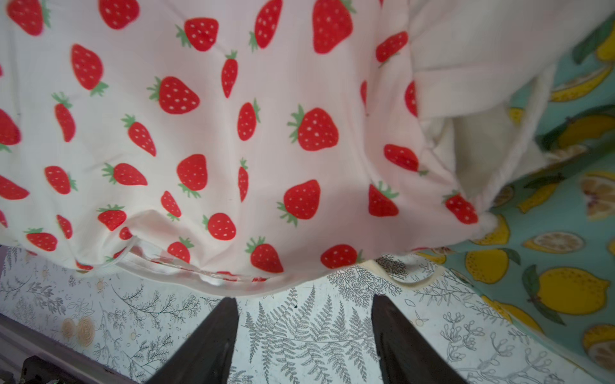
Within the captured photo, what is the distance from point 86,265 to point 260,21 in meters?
0.20

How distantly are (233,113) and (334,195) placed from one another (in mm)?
67

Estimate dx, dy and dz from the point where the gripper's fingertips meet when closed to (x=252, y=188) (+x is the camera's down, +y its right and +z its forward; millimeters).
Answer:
(-51, -26, 11)

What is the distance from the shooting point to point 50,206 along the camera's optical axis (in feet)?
0.45

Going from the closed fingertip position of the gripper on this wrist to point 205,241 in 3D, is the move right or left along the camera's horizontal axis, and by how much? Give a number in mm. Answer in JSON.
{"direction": "left", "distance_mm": 60}

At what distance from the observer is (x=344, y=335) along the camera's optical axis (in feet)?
0.71

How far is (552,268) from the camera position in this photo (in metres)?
0.11

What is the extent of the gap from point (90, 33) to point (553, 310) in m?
0.25

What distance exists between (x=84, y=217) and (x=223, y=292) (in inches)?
4.69

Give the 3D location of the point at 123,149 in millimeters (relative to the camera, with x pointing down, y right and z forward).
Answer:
(-21, -101, 121)

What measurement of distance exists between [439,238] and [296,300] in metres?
0.18

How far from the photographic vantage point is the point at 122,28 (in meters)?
0.10

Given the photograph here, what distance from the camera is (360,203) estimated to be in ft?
0.31

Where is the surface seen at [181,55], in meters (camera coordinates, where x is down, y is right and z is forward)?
(-0.065, -0.064, 0.112)

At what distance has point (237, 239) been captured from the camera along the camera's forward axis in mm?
119

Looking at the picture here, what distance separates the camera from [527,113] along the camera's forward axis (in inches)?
3.34

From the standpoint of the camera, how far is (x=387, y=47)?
0.322 feet

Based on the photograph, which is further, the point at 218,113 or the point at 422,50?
the point at 218,113

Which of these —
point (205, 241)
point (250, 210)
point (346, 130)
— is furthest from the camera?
point (205, 241)

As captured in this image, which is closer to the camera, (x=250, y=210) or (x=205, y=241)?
(x=250, y=210)

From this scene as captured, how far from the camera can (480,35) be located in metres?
0.08

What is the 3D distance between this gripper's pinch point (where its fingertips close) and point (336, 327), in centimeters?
15.0

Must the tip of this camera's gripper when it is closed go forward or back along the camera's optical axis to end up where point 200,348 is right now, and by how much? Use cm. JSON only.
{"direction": "back", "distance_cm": 2.9}

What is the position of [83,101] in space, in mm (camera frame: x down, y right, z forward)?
(-42, -111, 109)

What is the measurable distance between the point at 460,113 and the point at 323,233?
0.236 feet

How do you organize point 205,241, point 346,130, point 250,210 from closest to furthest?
point 346,130, point 250,210, point 205,241
